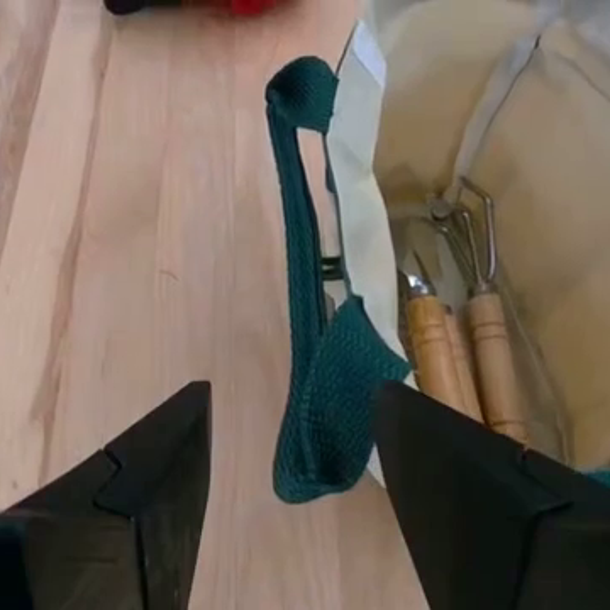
Question: how much do we translate the arm in the plane normal to the approach direction to target the cream bag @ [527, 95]
Answer in centimetres. Round it.
Answer: Right: 12 cm / up: 6 cm

Question: How far is it, along the gripper's heading, from the fingertips to the green handle strap @ [343, 356]? Answer in centimetres. Round it.
Answer: 3 cm

Question: After going 10 cm forward, am I still short of the cream bag?
Answer: Yes

Question: left or right to line up w/ the green handle strap @ [343, 356]?
Answer: Right

